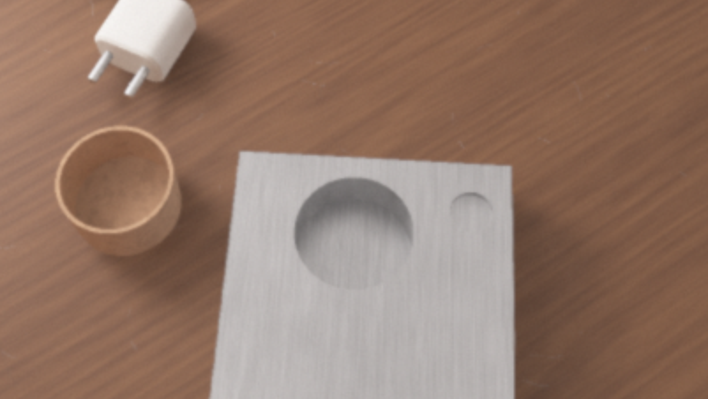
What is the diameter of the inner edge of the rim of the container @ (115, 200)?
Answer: 45 millimetres
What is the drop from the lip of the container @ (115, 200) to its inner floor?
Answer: 25 millimetres
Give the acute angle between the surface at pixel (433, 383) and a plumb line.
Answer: 90 degrees
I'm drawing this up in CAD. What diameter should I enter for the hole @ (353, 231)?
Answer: 48 millimetres
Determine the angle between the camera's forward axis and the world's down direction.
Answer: 23 degrees
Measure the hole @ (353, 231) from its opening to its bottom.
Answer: 23 millimetres
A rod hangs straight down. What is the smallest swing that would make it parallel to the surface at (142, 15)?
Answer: 90 degrees
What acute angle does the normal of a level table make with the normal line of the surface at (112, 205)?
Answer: 0 degrees
